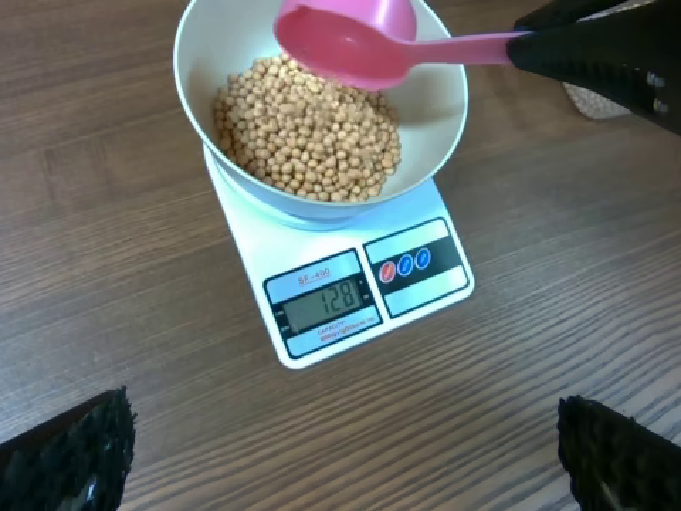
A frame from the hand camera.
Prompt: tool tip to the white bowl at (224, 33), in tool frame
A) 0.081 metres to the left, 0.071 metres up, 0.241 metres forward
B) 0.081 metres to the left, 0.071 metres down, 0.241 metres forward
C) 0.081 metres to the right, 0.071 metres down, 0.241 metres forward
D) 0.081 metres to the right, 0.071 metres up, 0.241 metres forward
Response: A) 0.081 metres to the left, 0.071 metres up, 0.241 metres forward

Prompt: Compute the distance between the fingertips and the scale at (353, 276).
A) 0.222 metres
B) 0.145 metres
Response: A) 0.222 metres

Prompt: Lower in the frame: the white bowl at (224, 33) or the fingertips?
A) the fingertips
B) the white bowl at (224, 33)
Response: A) the fingertips

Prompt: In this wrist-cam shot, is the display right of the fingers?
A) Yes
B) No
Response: B) No

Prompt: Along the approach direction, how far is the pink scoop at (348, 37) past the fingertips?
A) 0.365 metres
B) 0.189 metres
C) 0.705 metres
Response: B) 0.189 metres

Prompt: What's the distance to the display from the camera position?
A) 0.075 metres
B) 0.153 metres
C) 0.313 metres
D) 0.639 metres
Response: C) 0.313 metres

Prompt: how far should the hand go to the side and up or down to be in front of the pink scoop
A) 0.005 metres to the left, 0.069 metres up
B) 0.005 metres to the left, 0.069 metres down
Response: A) 0.005 metres to the left, 0.069 metres up

